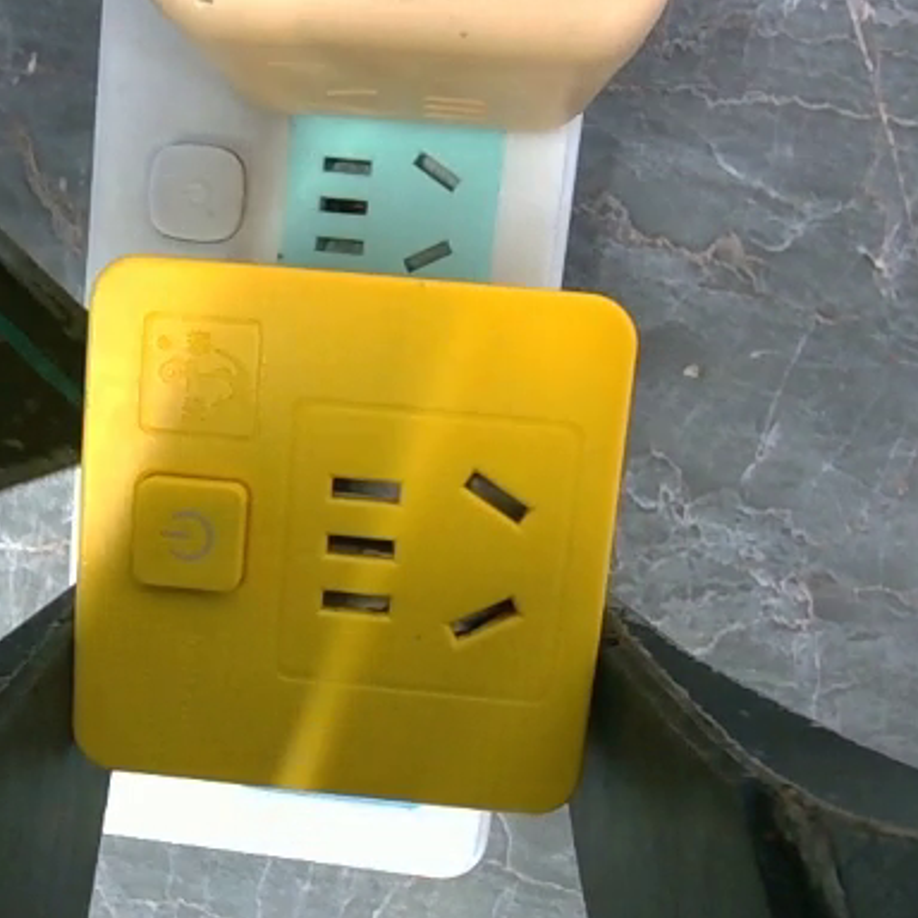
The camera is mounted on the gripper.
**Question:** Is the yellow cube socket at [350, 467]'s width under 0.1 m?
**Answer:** yes

